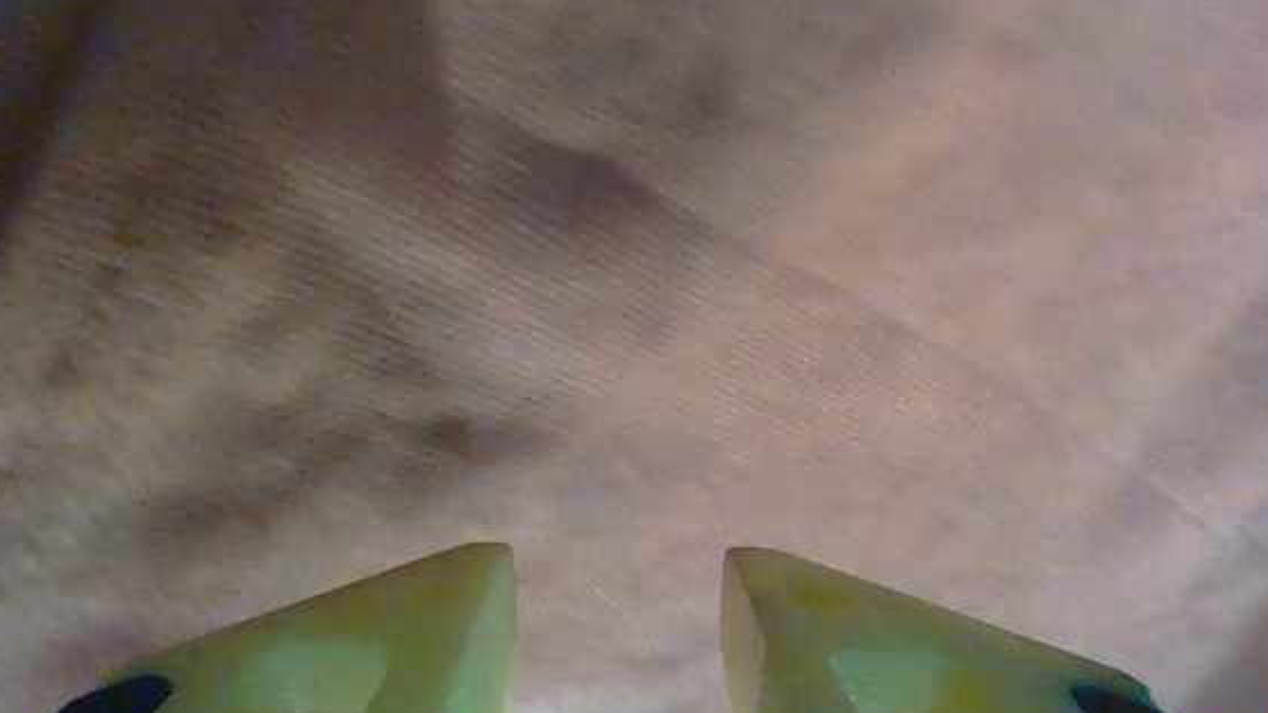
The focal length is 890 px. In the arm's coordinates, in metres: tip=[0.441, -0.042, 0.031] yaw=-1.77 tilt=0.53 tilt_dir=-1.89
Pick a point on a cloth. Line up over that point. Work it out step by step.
Cloth: pixel (789, 178)
Where the gripper would land: (543, 489)
Error right in the picture ≈ 0.032 m
Error up in the picture ≈ 0.034 m
Picture right, in the arm's axes = (cos(yaw), sin(yaw)) = (cos(-1.77), sin(-1.77)) = (-0.198, -0.980)
Picture up, in the arm's axes = (-sin(yaw), cos(yaw)) = (0.980, -0.198)
Move = error right × picture right + error up × picture up = 0.032 × (-0.198, -0.980) + 0.034 × (0.980, -0.198) = (0.027, -0.038) m
Goal = tip + move = (0.441, -0.042) + (0.027, -0.038) = (0.468, -0.080) m
Distance to move = √(0.027² + (-0.038)²) = 0.047 m
Lined up already (within 0.02 m)? 0.047 ≥ 0.02, so no
